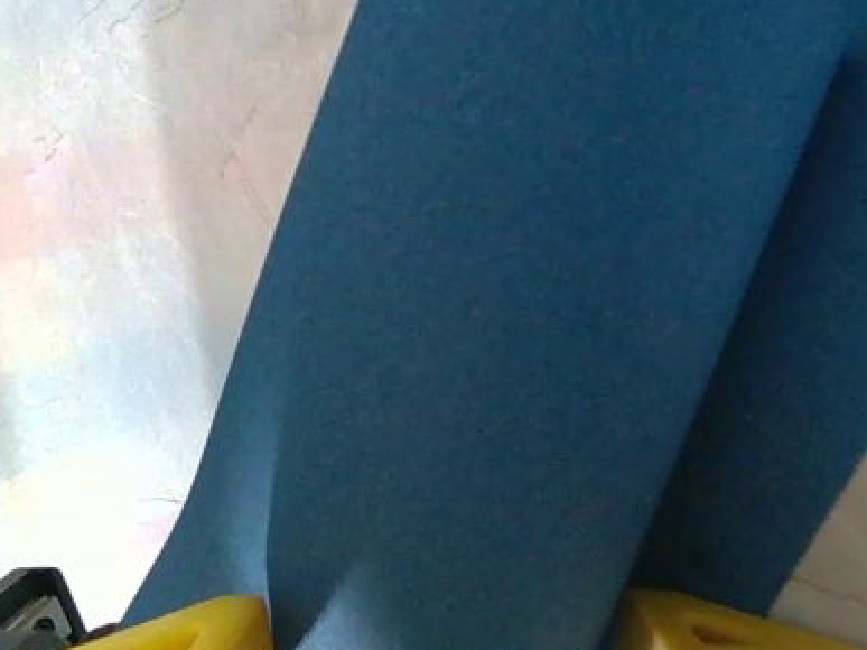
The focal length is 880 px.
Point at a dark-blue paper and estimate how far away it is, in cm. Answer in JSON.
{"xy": [641, 182], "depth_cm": 7.2}
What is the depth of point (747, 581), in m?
0.081
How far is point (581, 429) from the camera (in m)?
0.081
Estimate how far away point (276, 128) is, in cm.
12.2
